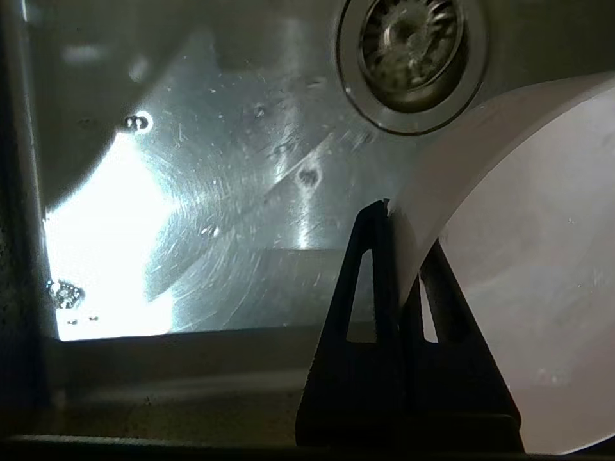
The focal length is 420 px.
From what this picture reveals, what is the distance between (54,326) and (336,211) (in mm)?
206

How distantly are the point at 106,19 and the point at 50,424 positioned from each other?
10.15 inches

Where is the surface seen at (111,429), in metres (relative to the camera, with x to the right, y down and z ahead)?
(-0.134, 0.137, 0.297)

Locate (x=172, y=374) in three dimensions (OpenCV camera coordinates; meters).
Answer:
(-0.103, 0.111, 0.331)

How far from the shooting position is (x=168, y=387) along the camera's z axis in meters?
0.328

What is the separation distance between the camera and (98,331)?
11.92 inches

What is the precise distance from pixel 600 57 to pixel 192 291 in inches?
14.18

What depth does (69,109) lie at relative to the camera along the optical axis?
249mm

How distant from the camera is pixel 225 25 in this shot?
0.253 meters

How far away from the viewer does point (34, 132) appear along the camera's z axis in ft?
0.817

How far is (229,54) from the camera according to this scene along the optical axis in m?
0.258

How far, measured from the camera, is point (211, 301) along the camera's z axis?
0.315 metres

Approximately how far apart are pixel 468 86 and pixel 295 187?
0.146 metres

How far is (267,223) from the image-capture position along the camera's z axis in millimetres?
302

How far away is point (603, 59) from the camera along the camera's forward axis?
1.006ft

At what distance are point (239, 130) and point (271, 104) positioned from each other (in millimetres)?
27

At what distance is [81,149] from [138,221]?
53 millimetres

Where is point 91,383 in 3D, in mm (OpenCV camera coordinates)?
(-155, 111, 315)
